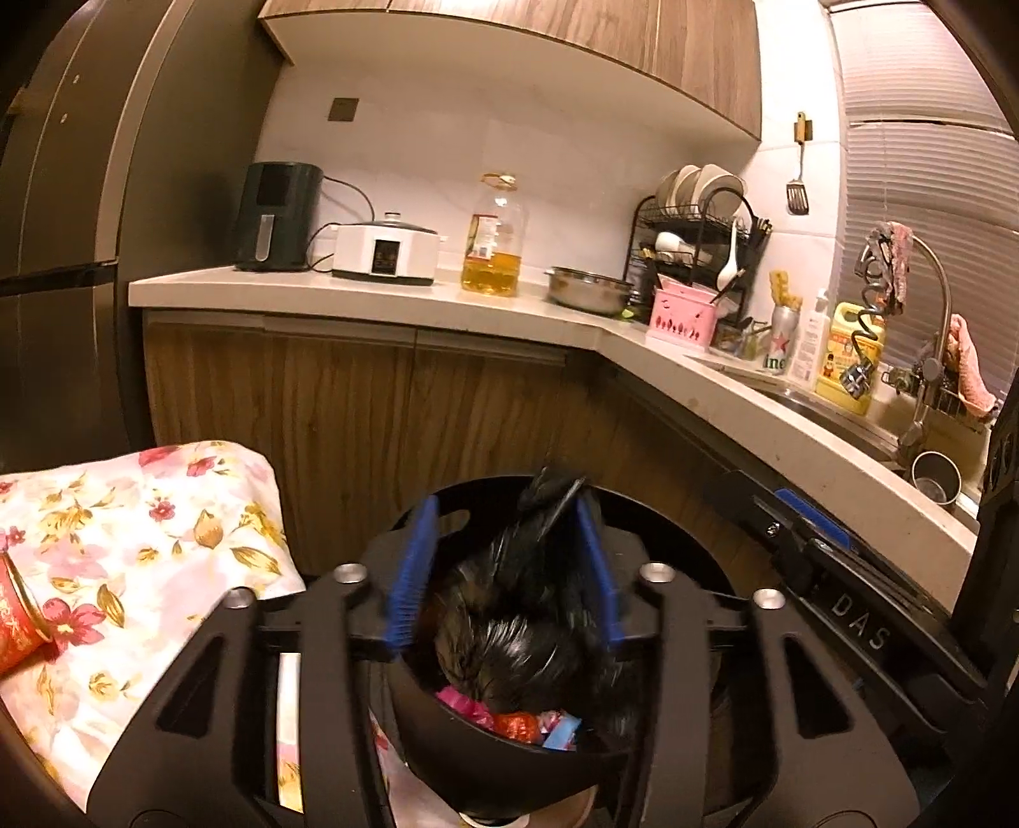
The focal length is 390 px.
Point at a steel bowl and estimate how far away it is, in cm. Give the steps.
Pixel: (590, 289)
Edges: (548, 284), (627, 301)
Apparent span = sqrt((627 - 548)**2 + (301 - 284)**2) = 81 px
True span ~ 23.6 cm
Distance from the camera = focal length * true span / apparent span = 390 * 23.6 / 81 = 113.6 cm
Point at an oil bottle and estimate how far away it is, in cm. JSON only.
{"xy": [494, 238], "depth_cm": 95.1}
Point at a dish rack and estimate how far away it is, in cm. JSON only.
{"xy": [701, 248], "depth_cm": 92.7}
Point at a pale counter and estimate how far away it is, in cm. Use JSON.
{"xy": [357, 295], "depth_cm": 61.4}
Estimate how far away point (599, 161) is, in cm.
112.1
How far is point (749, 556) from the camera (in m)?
0.346
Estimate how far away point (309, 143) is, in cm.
90.6
